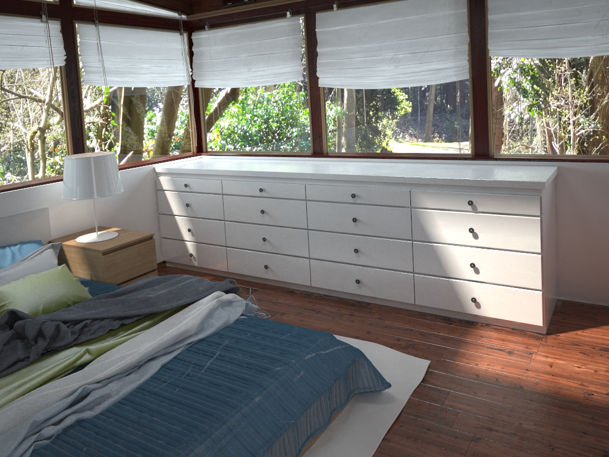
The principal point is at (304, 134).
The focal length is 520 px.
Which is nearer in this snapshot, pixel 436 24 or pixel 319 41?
pixel 436 24

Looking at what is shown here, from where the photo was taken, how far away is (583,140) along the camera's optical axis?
3.35 m

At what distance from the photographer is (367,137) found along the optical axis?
4.17 meters

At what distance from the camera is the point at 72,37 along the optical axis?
13.1 feet

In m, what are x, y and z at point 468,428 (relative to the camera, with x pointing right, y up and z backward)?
(0.69, -1.23, -2.17)

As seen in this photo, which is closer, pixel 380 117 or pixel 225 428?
pixel 225 428

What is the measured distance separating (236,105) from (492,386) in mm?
3200

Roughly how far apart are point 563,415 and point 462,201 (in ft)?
3.90

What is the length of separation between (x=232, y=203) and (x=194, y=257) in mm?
668

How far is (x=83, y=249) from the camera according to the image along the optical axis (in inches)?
135

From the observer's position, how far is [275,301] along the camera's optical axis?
3630 millimetres

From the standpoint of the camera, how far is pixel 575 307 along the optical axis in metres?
3.26

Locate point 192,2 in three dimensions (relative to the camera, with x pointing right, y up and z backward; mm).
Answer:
(-1097, 1294, -5105)

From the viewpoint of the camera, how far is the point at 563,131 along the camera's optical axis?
134 inches

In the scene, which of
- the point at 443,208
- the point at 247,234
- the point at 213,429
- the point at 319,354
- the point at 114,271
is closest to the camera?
the point at 213,429

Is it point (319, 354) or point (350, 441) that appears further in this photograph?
point (319, 354)

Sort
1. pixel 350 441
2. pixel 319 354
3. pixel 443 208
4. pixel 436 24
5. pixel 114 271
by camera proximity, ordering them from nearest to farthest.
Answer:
1. pixel 350 441
2. pixel 319 354
3. pixel 443 208
4. pixel 114 271
5. pixel 436 24

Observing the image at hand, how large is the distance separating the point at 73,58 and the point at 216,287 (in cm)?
227

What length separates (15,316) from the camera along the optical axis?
240 cm

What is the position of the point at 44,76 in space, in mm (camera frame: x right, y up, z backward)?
(-1909, 424, -3808)

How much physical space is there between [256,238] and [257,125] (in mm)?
1186

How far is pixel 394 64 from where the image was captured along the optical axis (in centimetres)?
388

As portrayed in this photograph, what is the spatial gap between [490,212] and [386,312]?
0.95 m
